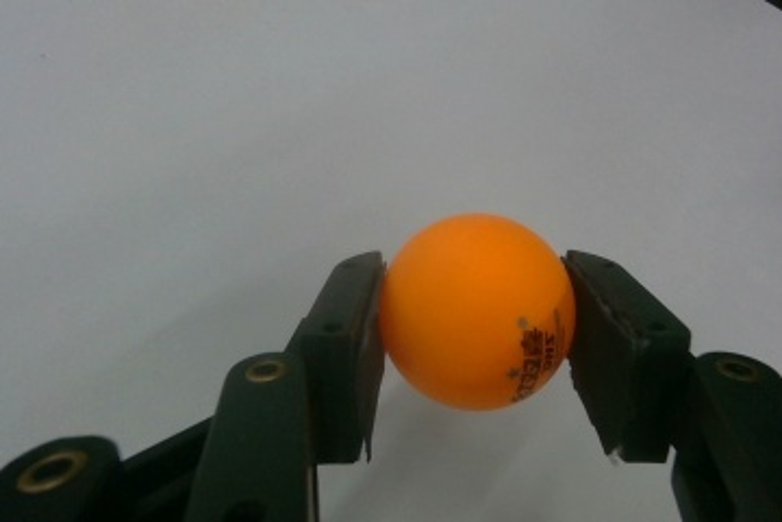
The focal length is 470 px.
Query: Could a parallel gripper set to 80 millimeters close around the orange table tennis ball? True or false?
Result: true
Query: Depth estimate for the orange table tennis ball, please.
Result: ~69 millimeters
